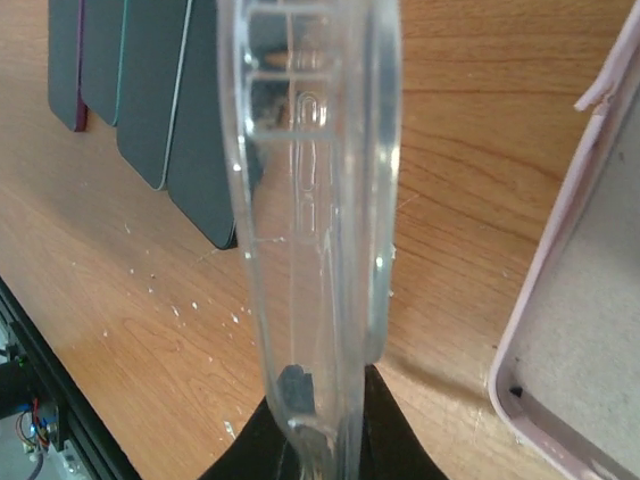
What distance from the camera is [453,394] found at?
15.7 centimetres

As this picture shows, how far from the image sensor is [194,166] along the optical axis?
0.235 metres

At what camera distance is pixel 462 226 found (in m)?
0.145

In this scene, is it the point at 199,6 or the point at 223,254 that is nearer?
the point at 199,6

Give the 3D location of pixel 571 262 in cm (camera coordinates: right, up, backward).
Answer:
(6.9, -0.6, -12.1)

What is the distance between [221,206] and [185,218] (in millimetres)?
51

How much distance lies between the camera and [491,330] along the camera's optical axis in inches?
5.65

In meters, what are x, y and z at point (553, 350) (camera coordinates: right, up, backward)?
(0.067, -0.032, -0.127)

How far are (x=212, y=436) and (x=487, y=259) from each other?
21.6 centimetres

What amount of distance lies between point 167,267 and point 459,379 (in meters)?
0.202

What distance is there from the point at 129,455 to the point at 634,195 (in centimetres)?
41.3

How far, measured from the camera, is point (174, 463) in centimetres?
32.2

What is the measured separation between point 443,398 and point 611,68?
0.115m

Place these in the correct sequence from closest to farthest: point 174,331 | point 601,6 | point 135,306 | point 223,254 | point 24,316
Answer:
point 601,6, point 223,254, point 174,331, point 135,306, point 24,316

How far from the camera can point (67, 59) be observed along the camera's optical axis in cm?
34.1

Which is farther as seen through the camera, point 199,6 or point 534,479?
point 199,6

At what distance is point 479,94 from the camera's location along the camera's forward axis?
0.444ft

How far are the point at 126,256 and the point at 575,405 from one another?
301 millimetres

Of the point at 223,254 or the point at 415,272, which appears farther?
the point at 223,254

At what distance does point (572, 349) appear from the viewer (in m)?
0.123

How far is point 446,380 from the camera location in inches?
6.21

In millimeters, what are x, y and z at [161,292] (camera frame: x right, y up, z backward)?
(-106, -35, -300)

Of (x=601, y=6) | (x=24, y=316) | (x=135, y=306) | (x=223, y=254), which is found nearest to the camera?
(x=601, y=6)
